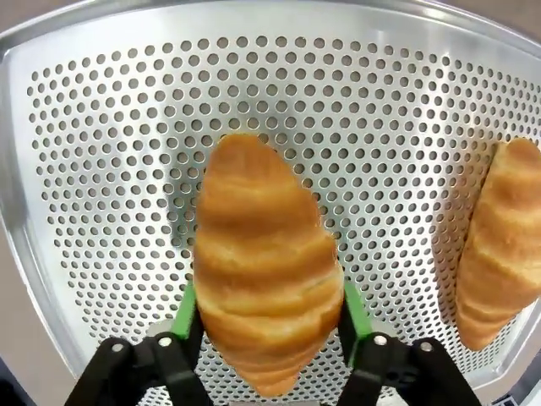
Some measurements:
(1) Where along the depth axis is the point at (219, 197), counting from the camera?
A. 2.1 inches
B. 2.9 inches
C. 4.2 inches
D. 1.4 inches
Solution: C.
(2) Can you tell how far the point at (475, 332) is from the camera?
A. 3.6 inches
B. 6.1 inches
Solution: B.
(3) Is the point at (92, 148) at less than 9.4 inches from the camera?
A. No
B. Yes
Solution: B.
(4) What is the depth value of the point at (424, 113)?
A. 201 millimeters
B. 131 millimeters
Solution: B.
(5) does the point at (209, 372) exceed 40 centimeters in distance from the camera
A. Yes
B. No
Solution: B.
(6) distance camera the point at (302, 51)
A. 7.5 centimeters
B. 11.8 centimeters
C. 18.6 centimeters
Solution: B.
